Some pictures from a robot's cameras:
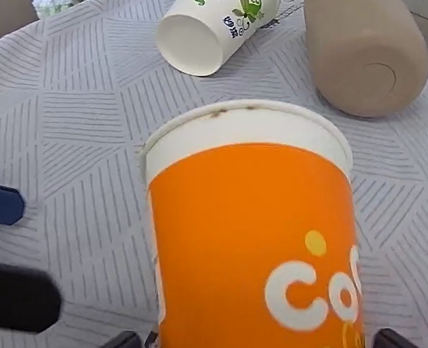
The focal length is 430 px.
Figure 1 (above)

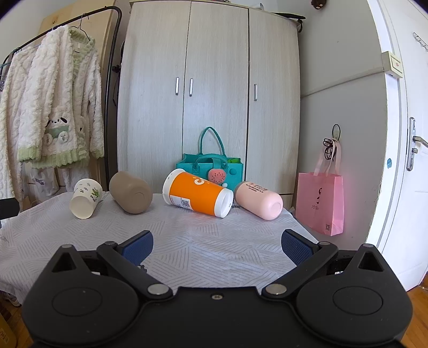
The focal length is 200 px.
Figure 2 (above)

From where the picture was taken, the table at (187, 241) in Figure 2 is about 11.7 inches away.
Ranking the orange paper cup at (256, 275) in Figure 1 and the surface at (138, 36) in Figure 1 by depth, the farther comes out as the surface at (138, 36) in Figure 1.
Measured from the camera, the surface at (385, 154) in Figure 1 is 9.7 inches away.
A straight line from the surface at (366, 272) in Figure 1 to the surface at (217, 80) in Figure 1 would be 6.6 inches long.
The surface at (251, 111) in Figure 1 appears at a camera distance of 5.4 inches.
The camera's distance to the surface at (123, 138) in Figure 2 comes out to 36.8 inches.
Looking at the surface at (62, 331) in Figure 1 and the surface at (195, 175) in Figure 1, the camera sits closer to the surface at (195, 175) in Figure 1.
